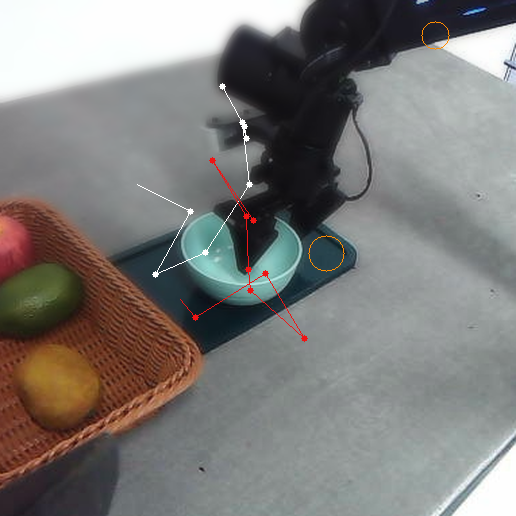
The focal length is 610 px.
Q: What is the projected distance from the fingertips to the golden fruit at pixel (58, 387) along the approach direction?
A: Around 31 centimetres
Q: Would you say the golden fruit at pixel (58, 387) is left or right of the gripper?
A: Left
